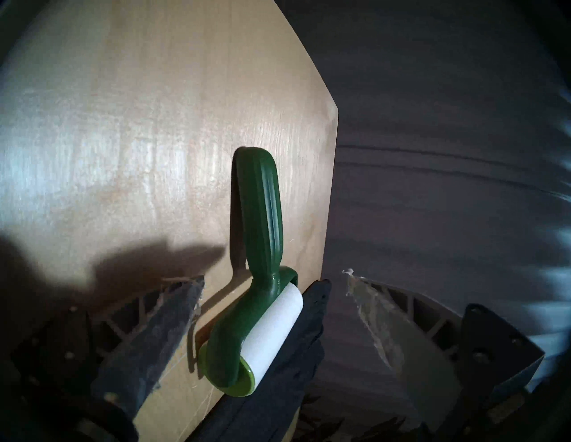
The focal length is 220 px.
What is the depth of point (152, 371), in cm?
6.7
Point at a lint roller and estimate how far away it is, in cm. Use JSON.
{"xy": [250, 332], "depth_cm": 13.5}
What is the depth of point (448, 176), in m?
0.937
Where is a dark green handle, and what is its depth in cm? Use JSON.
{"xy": [256, 171], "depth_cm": 14.0}
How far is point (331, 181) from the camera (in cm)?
50.9
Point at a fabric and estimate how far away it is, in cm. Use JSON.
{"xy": [260, 416], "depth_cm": 25.7}
